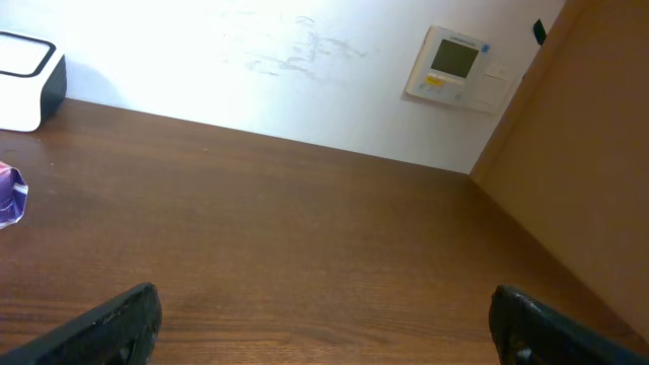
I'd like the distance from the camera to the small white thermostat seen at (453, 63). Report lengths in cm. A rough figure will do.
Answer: 63 centimetres
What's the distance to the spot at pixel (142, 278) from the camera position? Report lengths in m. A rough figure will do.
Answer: 0.28 metres
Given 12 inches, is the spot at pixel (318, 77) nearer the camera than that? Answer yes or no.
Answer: no
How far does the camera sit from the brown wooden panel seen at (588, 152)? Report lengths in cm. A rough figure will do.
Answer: 53 centimetres
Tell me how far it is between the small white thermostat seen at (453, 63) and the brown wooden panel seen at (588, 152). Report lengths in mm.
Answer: 273 millimetres
